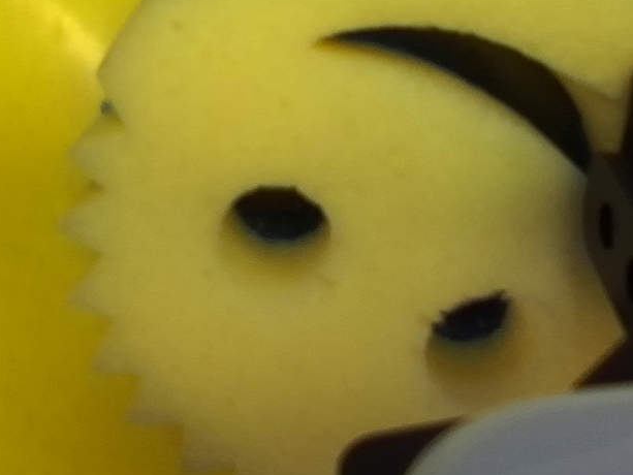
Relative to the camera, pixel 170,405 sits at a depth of 7.1 inches.
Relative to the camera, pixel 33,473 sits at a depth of 8.8 inches.
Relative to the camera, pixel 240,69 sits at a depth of 5.9 inches.
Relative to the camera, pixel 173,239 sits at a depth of 6.5 inches.
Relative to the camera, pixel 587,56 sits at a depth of 5.9 inches.
